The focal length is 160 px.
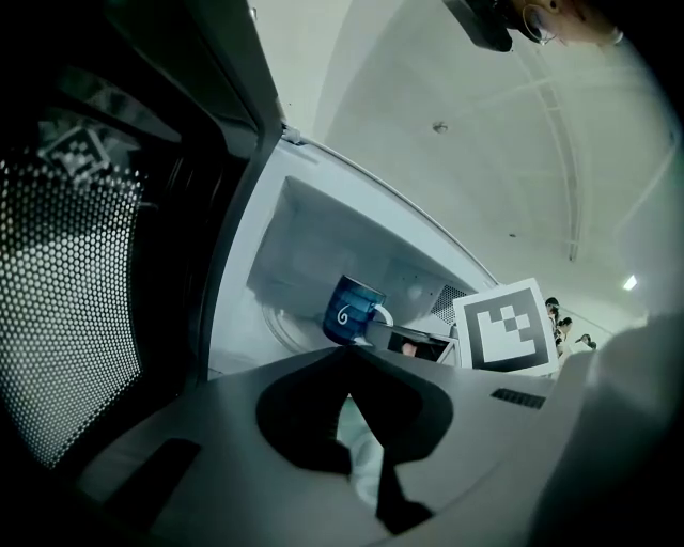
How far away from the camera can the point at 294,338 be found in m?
0.211

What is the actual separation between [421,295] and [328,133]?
7.780ft

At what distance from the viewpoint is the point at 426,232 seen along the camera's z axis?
0.146 m

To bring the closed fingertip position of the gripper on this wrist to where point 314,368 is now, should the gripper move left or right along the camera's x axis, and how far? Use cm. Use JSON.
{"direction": "left", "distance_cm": 2.3}

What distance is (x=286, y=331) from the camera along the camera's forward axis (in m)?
0.216

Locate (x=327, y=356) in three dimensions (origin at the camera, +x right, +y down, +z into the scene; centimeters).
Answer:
(-1.0, 4.9, 8.7)

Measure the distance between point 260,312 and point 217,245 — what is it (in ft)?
0.529

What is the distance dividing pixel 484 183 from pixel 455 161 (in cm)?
76.0

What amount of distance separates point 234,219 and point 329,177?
75mm

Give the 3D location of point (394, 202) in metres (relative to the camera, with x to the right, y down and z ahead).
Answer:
(0.044, -0.060, 0.130)

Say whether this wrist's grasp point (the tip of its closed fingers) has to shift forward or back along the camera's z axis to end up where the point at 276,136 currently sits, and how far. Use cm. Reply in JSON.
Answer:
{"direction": "back", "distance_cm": 3.0}

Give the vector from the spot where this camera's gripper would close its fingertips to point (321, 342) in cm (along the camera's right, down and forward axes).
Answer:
(-4.2, 5.4, 11.9)

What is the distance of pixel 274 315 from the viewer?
233 millimetres

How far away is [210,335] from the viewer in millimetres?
110

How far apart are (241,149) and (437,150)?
11.934ft

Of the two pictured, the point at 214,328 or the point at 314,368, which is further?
the point at 214,328

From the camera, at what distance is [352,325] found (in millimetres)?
204

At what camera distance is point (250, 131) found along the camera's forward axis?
6.3 centimetres

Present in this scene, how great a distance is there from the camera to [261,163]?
83mm

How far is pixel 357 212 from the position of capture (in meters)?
0.127

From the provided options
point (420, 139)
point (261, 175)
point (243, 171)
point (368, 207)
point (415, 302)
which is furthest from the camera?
point (420, 139)

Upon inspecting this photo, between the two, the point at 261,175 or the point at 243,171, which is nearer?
the point at 243,171

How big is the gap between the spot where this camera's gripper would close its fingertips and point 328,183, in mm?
123

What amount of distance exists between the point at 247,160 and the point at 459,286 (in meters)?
0.298

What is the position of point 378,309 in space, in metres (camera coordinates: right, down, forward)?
(0.046, 0.050, 0.207)

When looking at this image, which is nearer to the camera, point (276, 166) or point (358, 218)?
point (276, 166)

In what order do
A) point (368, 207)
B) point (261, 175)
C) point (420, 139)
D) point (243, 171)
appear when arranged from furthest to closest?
point (420, 139), point (368, 207), point (261, 175), point (243, 171)
